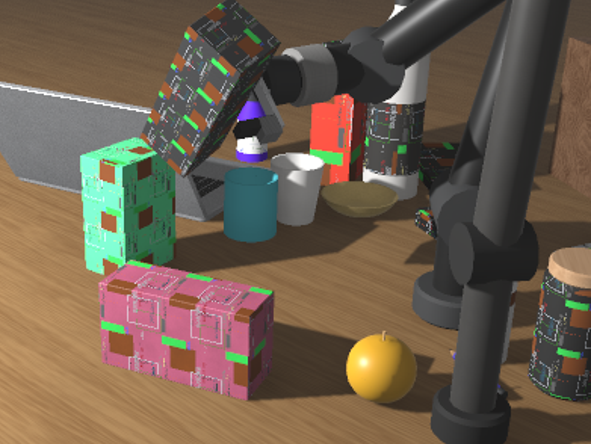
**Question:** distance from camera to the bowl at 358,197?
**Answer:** It's roughly 144.8 cm from the lens.

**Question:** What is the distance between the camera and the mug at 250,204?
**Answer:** Maybe 127.0 cm.

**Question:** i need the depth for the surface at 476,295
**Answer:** The depth is 82.2 cm.

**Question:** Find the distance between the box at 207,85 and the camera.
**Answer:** Looks like 95.3 cm.

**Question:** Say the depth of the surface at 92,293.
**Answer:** About 112.9 cm.

